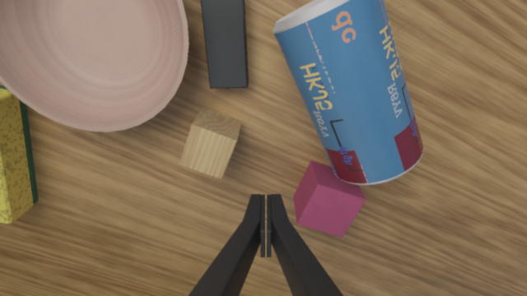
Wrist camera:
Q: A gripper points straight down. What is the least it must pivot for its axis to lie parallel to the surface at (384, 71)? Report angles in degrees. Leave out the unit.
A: 61
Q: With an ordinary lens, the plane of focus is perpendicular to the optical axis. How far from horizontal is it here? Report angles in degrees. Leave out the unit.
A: 26
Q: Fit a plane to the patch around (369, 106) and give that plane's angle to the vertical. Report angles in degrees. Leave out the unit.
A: 88
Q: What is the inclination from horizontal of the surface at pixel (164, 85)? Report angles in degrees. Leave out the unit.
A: 56
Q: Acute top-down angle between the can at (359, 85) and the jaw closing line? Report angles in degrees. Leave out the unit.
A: 65
